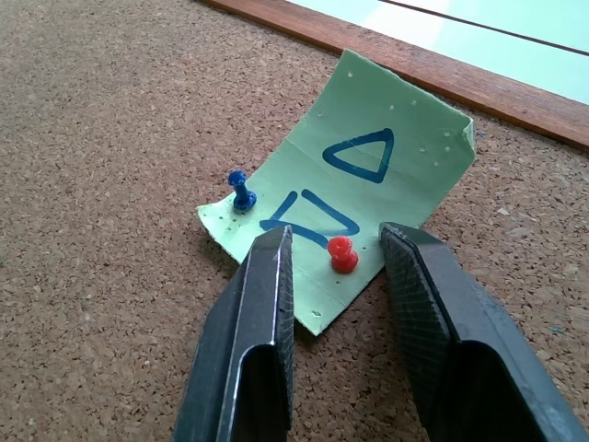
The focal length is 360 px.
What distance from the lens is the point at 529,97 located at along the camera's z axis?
124mm

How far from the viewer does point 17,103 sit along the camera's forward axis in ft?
0.53

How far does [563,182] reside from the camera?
10.9 centimetres

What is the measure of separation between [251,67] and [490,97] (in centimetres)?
9.4

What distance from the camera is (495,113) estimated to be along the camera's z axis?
0.409 ft

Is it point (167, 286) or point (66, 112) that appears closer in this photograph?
point (167, 286)

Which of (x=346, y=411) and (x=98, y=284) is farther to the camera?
(x=98, y=284)

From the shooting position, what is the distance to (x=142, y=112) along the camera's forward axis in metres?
0.15

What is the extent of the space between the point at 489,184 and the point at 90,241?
0.424 feet

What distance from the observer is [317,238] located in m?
0.11

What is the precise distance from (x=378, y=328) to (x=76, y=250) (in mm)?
97

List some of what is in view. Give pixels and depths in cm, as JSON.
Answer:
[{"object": "green note", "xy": [367, 197], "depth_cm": 10.9}, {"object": "red pushpin", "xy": [342, 255], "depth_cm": 9.9}]

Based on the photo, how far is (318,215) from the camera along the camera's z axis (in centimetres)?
11.3

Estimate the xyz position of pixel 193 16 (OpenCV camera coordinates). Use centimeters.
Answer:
(-4.8, -10.3, 18.1)

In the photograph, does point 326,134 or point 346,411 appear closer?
point 346,411

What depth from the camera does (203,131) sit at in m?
0.14

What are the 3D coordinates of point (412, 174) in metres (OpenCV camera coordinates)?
(0.036, -0.013, 0.104)

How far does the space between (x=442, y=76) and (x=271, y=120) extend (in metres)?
0.07
